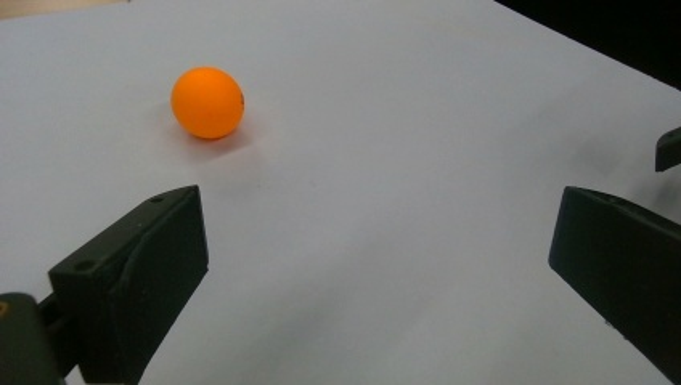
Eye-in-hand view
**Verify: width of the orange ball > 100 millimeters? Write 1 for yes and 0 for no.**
0

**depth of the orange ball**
190 millimeters

